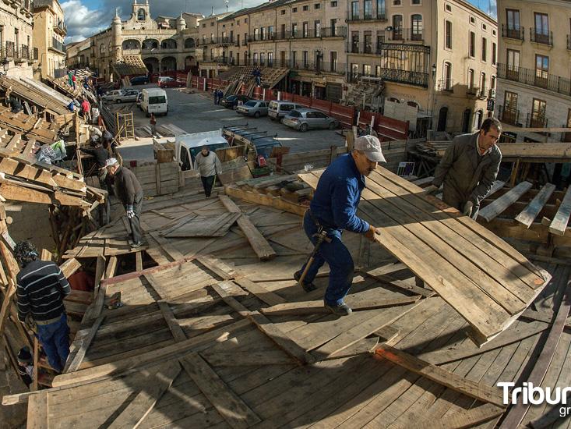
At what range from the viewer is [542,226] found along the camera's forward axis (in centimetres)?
674

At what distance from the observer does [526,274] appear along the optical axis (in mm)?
4697

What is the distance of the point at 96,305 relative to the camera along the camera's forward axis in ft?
18.7

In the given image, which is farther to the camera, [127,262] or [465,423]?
[127,262]

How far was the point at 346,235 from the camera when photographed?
26.0 ft

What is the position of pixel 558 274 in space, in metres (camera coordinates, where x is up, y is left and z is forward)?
(-0.81, -3.62, 6.41)

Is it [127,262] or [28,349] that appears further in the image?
[127,262]

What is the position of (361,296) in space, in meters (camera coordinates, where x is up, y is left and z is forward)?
(-0.98, -0.90, 5.61)

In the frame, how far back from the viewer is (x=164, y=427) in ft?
11.9

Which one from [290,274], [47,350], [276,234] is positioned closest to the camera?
[47,350]

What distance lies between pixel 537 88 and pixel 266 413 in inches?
993

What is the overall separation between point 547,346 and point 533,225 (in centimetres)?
264

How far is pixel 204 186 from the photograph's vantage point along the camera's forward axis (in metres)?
11.5

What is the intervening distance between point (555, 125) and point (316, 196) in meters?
22.7

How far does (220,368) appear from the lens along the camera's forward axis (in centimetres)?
433

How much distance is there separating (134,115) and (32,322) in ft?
106

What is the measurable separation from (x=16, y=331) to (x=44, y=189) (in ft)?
8.59

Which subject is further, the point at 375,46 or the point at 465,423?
the point at 375,46

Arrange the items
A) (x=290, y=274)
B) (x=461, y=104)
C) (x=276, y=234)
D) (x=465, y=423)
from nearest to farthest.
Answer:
1. (x=465, y=423)
2. (x=290, y=274)
3. (x=276, y=234)
4. (x=461, y=104)

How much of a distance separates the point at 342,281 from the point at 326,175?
1145 mm

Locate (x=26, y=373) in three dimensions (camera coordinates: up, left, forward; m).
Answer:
(-2.39, 3.90, 6.63)

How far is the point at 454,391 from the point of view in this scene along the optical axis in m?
4.01

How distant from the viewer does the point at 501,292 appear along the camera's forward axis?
4.29 m
